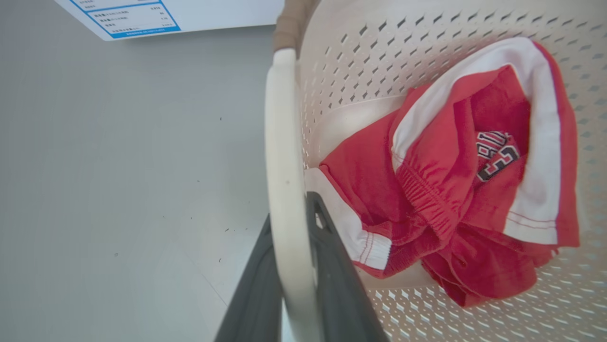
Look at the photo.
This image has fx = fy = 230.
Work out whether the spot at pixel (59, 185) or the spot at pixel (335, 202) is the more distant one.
the spot at pixel (59, 185)
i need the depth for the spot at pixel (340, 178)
191 mm
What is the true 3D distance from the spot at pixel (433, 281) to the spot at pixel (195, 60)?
318 mm
